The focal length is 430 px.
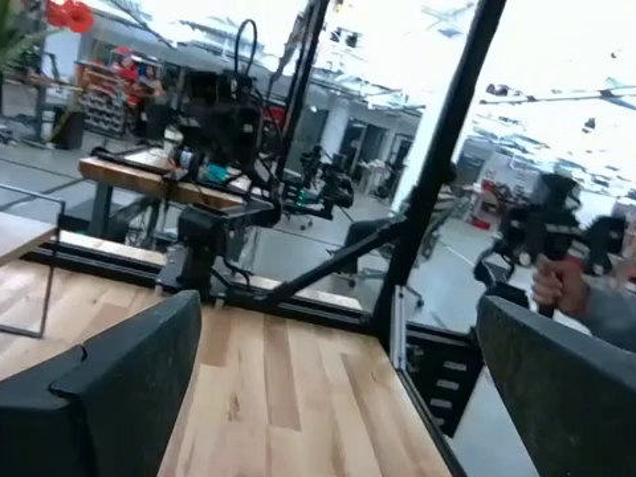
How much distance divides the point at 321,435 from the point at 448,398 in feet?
1.509

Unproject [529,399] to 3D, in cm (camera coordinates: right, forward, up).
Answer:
(4.3, 8.7, -3.3)

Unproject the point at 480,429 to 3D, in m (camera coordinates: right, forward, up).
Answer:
(0.847, 2.241, -1.000)

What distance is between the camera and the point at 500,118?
15.301 ft

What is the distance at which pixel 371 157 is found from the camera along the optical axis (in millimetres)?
4780

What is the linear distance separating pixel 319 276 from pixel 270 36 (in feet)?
13.885

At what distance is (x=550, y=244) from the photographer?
59.7cm

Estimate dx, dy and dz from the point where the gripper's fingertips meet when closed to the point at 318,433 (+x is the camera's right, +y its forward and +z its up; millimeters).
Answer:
(-7, 404, -215)

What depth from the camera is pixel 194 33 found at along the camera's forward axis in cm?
441.6

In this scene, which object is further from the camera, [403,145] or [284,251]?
[403,145]

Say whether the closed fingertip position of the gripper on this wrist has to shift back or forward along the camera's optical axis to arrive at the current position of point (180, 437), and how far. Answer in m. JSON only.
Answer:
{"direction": "forward", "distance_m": 0.333}

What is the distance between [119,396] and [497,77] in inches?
205.11

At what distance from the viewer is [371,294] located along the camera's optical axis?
3.051ft

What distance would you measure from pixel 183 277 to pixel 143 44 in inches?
182.12

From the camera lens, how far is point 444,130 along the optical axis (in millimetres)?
737

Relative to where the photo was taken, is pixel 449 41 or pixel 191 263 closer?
pixel 191 263

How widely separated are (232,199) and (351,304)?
1.001 metres

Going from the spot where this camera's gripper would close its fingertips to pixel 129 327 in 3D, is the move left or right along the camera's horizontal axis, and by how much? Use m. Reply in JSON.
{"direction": "left", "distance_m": 0.044}

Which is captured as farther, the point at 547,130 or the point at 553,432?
the point at 547,130

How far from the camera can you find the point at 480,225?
4.907m

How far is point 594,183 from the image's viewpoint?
4.489m

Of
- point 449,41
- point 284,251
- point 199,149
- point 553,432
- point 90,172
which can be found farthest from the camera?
point 449,41

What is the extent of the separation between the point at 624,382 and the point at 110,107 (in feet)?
17.623

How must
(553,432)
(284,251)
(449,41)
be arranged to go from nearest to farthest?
(553,432) < (284,251) < (449,41)

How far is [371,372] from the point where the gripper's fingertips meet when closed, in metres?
0.619

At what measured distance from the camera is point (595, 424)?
70 mm

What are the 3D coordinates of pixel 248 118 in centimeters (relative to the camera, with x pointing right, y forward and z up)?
(-9.7, 59.5, 16.7)
